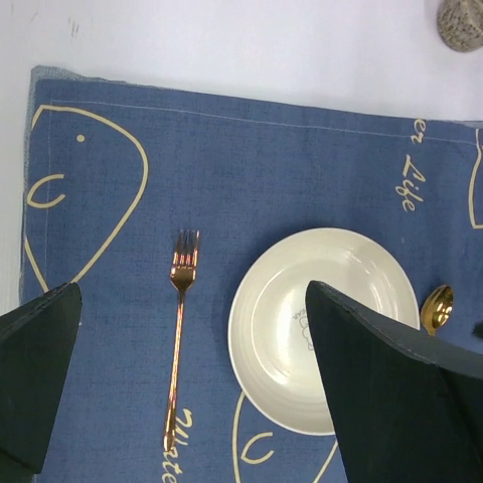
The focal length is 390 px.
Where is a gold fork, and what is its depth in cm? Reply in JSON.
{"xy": [185, 256], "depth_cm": 37.6}
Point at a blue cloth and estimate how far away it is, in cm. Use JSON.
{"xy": [252, 173], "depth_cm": 38.8}
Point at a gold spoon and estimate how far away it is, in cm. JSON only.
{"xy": [438, 306], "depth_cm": 41.1}
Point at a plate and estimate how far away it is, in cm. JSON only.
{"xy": [275, 364], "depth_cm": 38.6}
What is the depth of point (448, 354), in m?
0.079
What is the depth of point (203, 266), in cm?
38.0
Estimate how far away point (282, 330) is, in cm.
38.9
